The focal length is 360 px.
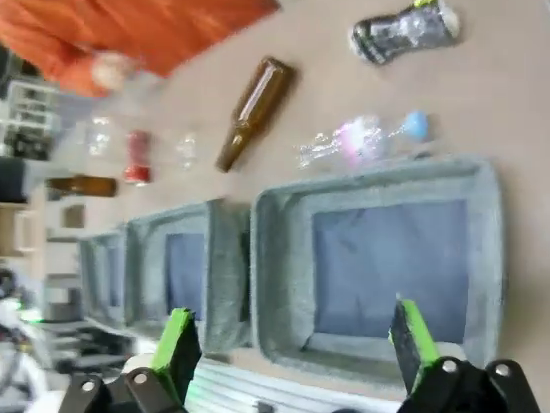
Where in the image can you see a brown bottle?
[255, 111]

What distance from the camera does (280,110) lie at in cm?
54.8

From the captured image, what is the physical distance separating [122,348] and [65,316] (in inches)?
19.22

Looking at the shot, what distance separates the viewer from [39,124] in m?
4.638

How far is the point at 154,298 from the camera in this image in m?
0.683

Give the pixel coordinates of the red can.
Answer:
(136, 157)

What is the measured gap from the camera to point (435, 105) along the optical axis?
390mm

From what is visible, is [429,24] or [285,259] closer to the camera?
[429,24]

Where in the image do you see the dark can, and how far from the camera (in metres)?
(404, 29), 0.374 metres

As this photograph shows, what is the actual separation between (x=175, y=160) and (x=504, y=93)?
0.586 meters

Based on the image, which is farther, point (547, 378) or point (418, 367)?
point (547, 378)

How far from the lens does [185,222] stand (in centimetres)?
65.2

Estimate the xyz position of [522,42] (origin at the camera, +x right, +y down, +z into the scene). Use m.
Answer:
(0.280, -0.190, 0.317)

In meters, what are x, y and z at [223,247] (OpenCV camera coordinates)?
(-0.071, 0.056, 0.496)

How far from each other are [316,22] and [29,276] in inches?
99.10

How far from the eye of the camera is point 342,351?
1.434 ft

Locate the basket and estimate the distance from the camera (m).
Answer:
(274, 270), 0.472 m

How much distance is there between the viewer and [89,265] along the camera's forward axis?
887mm

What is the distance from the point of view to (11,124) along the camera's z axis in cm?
426.3

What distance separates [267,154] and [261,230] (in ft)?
0.508

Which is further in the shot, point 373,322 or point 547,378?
point 373,322
